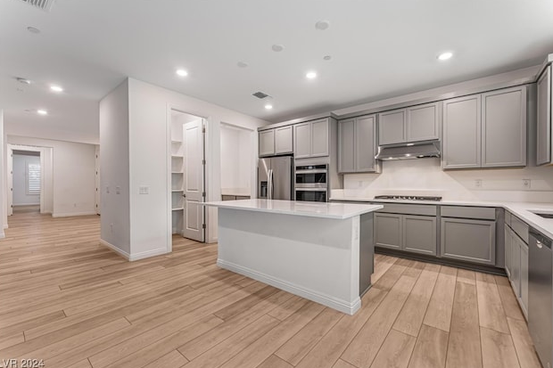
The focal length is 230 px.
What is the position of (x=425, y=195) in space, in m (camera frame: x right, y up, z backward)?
(2.48, -0.19, -3.86)

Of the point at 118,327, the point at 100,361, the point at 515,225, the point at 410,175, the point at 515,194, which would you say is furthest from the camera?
the point at 410,175

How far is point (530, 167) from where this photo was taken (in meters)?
3.07

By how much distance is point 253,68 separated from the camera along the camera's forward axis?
3189 mm

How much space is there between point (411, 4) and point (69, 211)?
11075mm

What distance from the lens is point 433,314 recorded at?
2.04 meters

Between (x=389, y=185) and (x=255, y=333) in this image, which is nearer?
(x=255, y=333)

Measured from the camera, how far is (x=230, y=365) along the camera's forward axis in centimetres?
147

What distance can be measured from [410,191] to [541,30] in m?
2.40

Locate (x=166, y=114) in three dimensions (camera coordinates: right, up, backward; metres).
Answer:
(-1.83, 1.16, -3.91)

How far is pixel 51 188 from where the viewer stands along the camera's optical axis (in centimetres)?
881

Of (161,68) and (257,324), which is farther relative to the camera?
(161,68)

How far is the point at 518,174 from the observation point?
10.4ft

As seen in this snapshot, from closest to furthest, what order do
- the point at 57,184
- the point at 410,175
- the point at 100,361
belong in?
the point at 100,361
the point at 410,175
the point at 57,184

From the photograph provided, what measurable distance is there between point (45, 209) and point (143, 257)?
8.55 meters

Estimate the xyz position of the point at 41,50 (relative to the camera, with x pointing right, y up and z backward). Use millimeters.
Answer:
(-2757, 1571, -2773)

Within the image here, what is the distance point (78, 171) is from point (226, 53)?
903 centimetres

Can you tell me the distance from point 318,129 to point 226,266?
9.76 ft

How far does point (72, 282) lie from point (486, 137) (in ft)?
18.3

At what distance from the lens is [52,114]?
5.52 m

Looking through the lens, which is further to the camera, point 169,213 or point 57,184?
point 57,184

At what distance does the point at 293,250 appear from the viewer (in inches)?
97.2

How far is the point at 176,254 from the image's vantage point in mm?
3856
